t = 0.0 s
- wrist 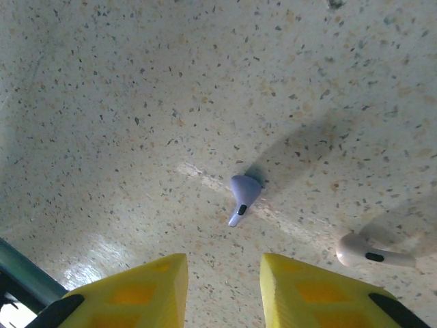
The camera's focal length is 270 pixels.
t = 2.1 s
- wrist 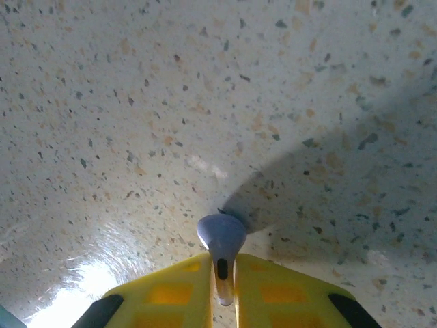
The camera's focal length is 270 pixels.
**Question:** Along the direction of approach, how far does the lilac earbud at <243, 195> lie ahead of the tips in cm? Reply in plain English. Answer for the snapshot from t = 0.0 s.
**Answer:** 4.4 cm ahead.

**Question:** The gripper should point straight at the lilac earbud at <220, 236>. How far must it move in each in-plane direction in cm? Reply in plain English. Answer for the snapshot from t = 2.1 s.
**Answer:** Approximately 0.1 cm left and 1.5 cm up.

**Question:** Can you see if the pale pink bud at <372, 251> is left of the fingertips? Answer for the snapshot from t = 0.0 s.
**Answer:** no

